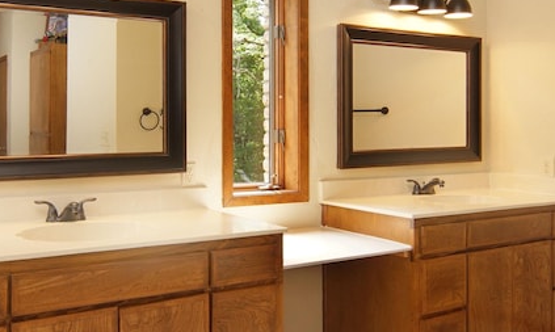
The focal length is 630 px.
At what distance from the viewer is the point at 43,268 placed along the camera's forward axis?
73.9 inches

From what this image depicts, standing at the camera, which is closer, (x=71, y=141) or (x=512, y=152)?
(x=71, y=141)

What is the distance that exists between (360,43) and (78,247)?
6.61ft

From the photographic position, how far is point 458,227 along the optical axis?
297 cm

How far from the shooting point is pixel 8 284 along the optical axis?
182 cm

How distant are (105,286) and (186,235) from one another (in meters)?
0.33

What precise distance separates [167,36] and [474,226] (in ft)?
5.50

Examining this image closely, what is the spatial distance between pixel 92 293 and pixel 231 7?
61.1 inches

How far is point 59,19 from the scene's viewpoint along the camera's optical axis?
2.51 metres

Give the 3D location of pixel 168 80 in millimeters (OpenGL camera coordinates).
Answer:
(-480, 375, -2765)

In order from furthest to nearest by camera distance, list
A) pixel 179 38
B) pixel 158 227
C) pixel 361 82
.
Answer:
pixel 361 82 > pixel 179 38 > pixel 158 227

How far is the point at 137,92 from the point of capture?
2706 millimetres

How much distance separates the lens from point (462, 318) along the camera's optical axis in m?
3.00

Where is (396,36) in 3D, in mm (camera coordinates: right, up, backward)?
(652, 711, -3515)

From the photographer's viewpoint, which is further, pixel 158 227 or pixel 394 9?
pixel 394 9

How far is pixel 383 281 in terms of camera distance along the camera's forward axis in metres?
2.97

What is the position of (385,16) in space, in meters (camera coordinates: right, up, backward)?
(0.58, 0.82, -3.50)

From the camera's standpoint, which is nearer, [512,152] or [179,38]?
[179,38]

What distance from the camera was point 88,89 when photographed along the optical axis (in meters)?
2.59

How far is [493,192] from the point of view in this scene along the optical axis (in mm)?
3792

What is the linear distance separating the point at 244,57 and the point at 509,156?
1.82 m

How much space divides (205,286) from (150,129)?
0.85 m

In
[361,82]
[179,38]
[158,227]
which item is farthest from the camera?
[361,82]
